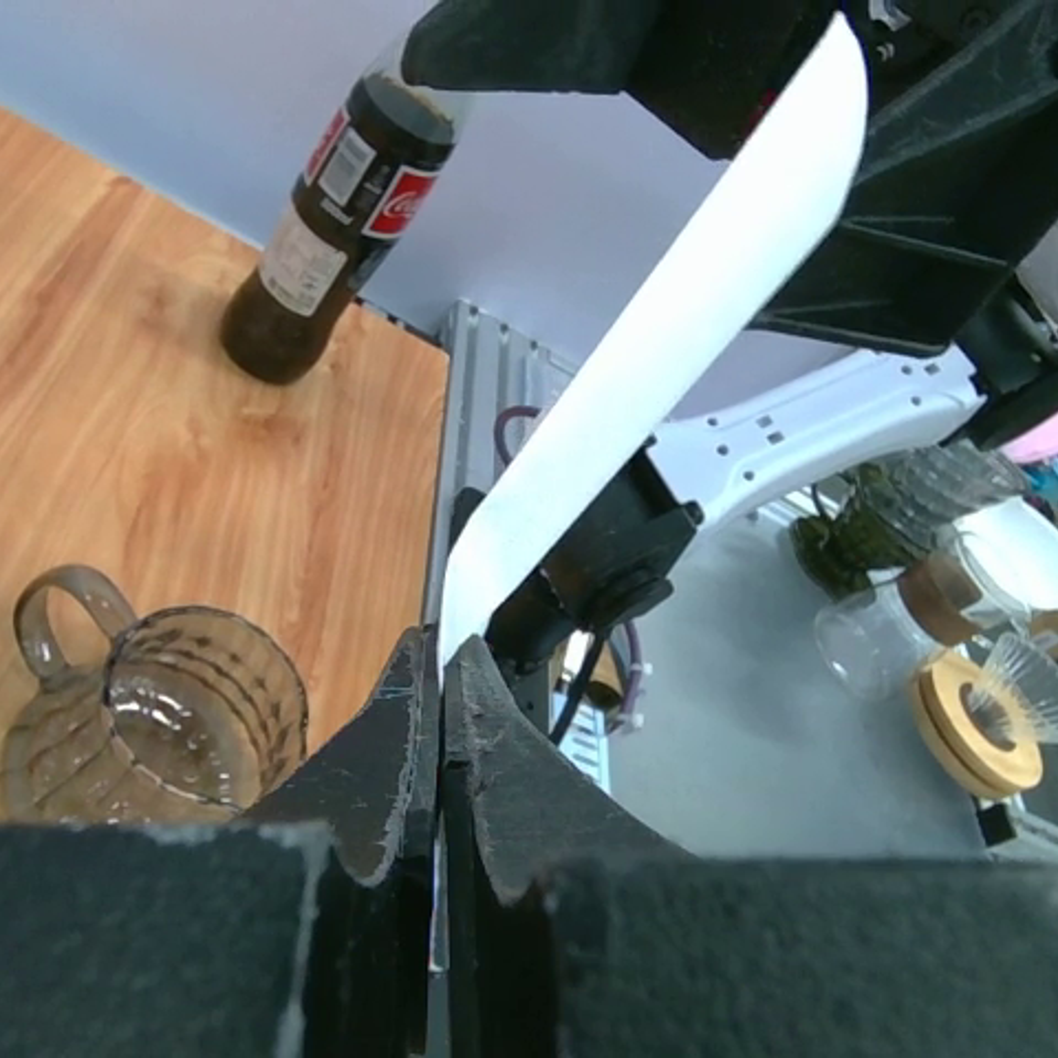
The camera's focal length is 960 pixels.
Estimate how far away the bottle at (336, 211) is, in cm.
51.1
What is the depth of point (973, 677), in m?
0.767
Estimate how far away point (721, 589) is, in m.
0.738
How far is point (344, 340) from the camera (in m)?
0.659
